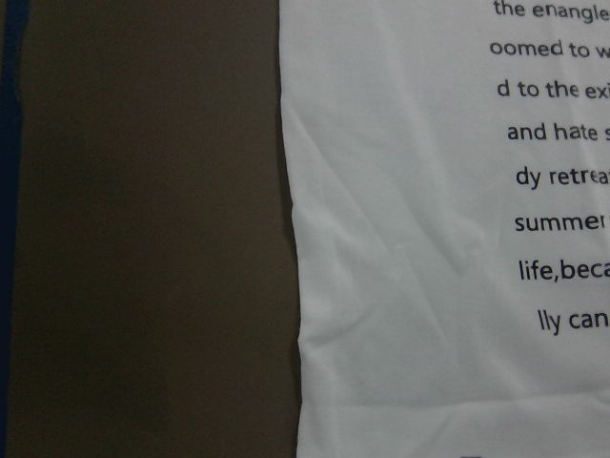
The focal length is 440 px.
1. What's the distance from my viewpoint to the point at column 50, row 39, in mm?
Looks like 196 mm.
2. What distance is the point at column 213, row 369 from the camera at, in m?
I'd estimate 0.181 m.
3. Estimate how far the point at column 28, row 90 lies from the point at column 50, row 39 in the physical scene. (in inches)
Approximately 1.0 in.
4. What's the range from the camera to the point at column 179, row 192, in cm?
19.1 cm or so.
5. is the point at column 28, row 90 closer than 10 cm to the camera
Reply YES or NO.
NO
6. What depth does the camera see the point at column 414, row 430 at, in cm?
18.4 cm from the camera.
